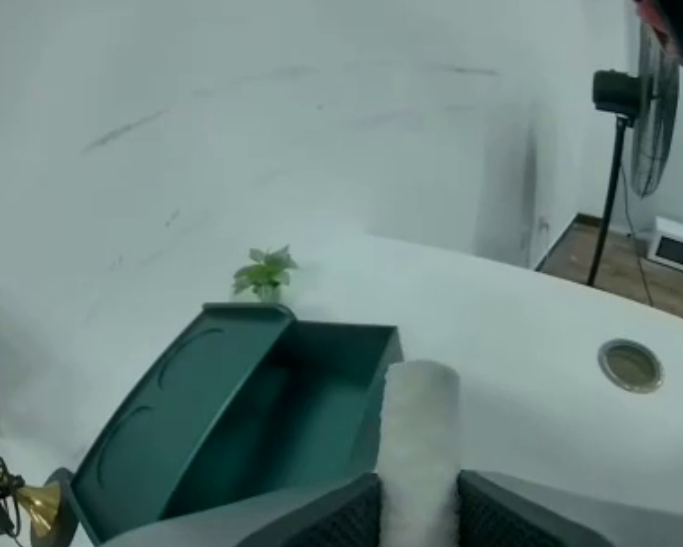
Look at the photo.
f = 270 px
Question: Between pixel <319, 439> and pixel <392, 150>, which is at greater depth?
A: pixel <392, 150>
B: pixel <319, 439>
Answer: A

Question: What is the depth value of pixel <421, 198>?
A: 110.4 centimeters
B: 63.5 centimeters
C: 192.0 centimeters
Answer: B

Question: How far does the camera sit from the box near <254, 421>?
A: 15.7 centimeters
B: 23.3 centimeters
C: 34.5 centimeters
Answer: B

